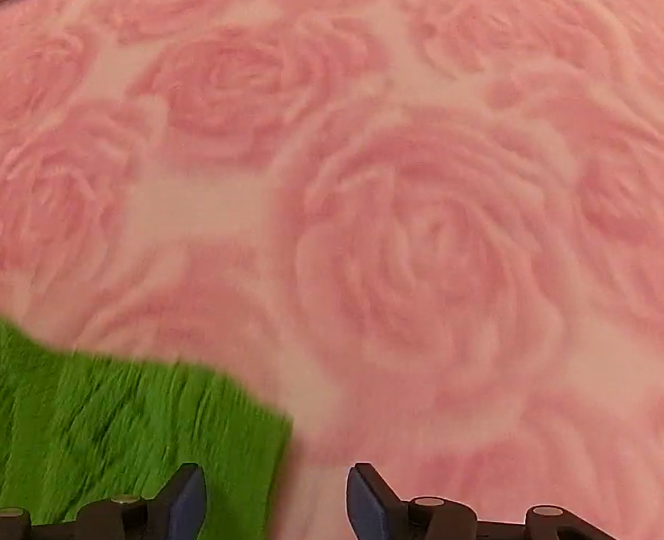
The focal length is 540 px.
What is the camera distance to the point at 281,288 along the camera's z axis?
0.699 feet

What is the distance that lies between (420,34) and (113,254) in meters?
0.20

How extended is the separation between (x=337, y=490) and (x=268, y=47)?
240mm

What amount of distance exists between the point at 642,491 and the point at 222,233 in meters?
0.20

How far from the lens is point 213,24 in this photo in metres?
0.32

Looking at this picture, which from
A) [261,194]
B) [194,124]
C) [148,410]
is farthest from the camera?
[194,124]

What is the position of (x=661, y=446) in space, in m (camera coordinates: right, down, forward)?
(0.118, 0.055, 0.158)

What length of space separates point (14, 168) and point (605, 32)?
0.36m

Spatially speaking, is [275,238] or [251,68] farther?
[251,68]

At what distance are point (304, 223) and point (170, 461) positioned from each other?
11.0cm

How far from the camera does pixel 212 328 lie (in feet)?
0.68

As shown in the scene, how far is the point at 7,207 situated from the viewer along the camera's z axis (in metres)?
0.27

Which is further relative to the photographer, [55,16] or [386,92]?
[55,16]

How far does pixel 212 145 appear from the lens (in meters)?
0.26

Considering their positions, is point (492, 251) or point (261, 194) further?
point (261, 194)

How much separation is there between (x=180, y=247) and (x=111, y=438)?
0.294ft

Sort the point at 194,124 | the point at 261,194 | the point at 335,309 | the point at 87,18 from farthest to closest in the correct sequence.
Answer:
1. the point at 87,18
2. the point at 194,124
3. the point at 261,194
4. the point at 335,309

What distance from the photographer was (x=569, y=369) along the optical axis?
178mm

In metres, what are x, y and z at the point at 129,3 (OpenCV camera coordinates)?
(-0.145, -0.211, 0.360)

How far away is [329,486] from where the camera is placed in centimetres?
17.1

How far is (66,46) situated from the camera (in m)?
0.35

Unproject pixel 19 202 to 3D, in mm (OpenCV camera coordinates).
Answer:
(-172, -44, 268)

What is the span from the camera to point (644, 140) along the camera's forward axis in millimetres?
225
